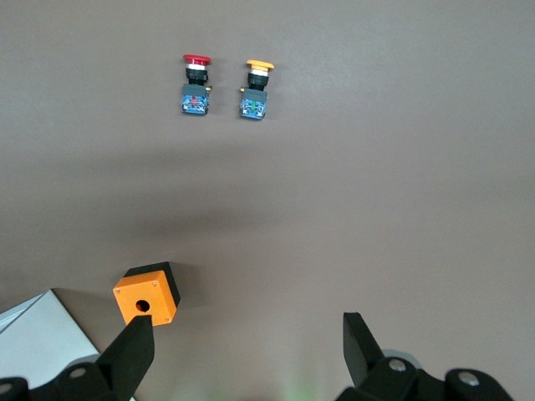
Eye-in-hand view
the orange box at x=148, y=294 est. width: 9.4 cm
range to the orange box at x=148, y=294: 49.1 cm
